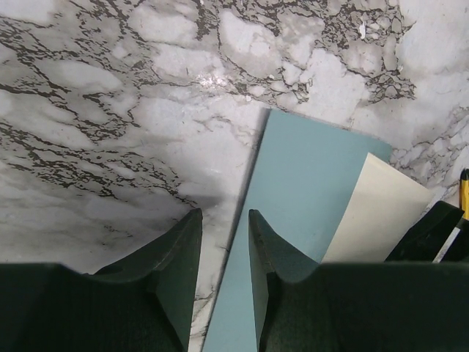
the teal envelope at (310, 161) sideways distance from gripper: Right by 5.3 cm.
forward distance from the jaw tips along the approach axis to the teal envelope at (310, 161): 4.4 cm.
